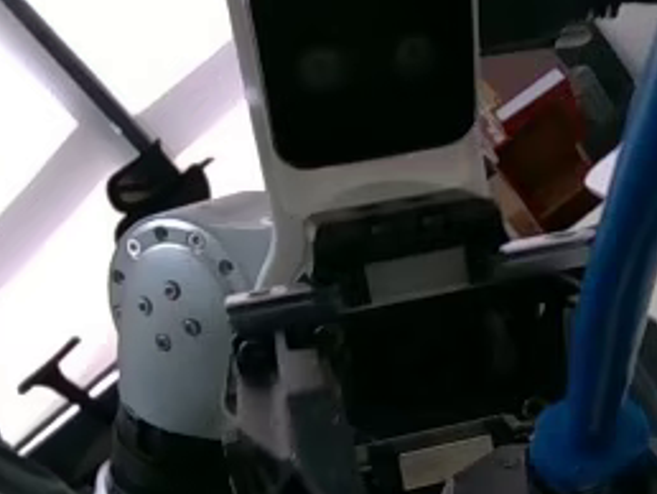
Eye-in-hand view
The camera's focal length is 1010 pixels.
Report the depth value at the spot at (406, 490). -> About 17.9 cm.
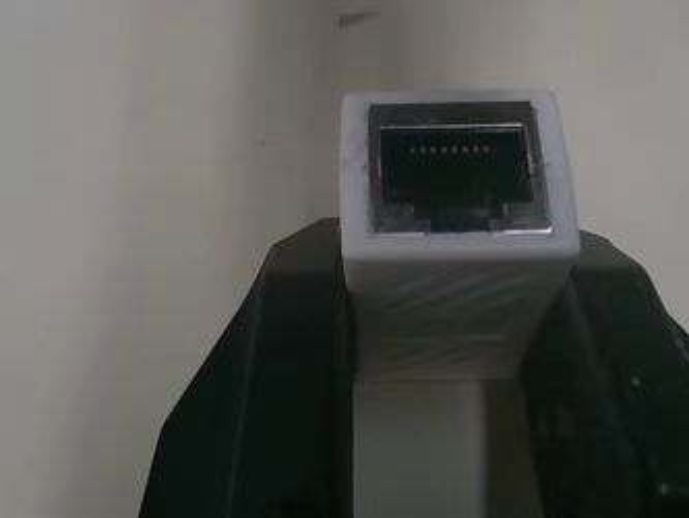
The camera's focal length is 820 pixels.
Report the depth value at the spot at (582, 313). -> About 7.4 cm.
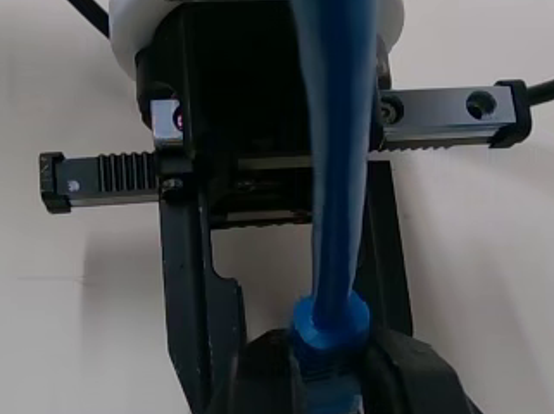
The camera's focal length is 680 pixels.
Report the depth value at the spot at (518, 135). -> About 14.5 cm.
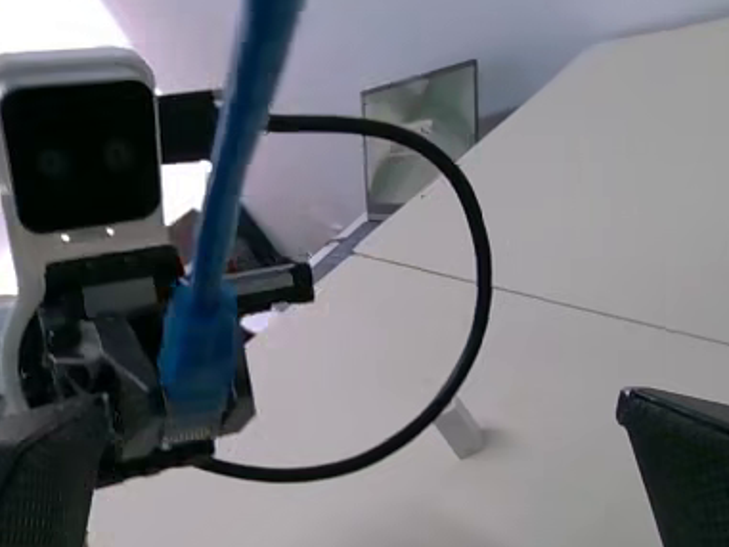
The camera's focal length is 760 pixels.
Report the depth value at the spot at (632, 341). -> About 44.4 cm.
